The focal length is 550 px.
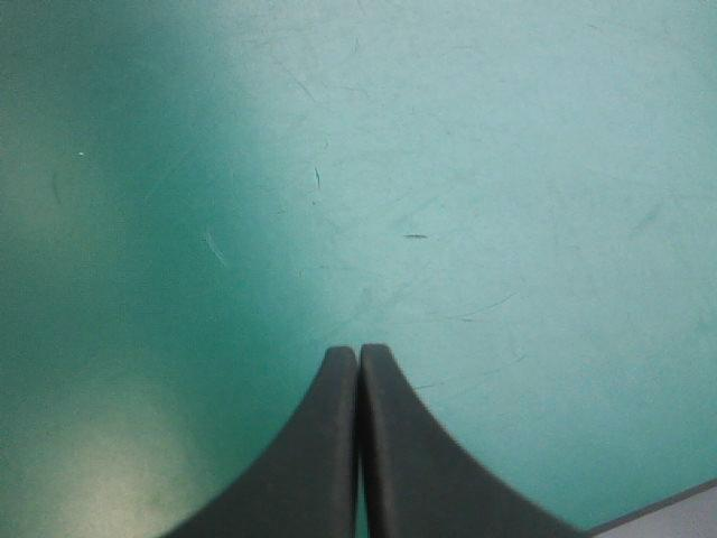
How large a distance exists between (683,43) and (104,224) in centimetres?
27.9

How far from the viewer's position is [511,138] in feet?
0.829

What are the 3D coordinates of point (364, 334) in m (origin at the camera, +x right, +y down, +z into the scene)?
(0.004, 0.039, 0.229)

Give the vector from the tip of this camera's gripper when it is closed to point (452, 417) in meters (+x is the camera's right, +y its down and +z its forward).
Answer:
(0.037, 0.038, 0.100)

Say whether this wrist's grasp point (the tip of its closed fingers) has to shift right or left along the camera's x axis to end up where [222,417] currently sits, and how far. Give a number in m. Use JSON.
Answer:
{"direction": "left", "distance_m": 0.054}

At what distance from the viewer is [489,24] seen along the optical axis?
26.9cm

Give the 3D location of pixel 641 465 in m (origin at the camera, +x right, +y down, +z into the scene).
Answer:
(0.110, 0.086, 0.215)

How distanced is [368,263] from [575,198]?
9.6cm

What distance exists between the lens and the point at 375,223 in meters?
0.242

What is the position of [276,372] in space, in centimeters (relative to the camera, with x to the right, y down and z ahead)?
(-3.2, 5.3, 22.6)

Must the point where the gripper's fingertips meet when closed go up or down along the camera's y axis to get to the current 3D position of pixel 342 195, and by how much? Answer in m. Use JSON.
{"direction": "up", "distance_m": 0.052}

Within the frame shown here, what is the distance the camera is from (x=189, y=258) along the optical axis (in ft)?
0.783

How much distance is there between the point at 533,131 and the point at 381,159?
7.1cm

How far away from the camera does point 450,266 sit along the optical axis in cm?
23.7

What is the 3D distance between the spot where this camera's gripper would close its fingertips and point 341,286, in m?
0.116

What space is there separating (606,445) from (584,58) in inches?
6.77

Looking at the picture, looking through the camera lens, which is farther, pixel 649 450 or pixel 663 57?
pixel 663 57

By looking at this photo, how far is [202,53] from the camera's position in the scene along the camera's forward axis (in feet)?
0.871

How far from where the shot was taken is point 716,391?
8.75 inches

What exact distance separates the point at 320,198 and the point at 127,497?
14.1 centimetres

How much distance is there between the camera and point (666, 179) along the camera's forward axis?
24.6cm

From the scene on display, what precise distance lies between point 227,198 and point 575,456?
177 millimetres

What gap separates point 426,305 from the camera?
0.232m
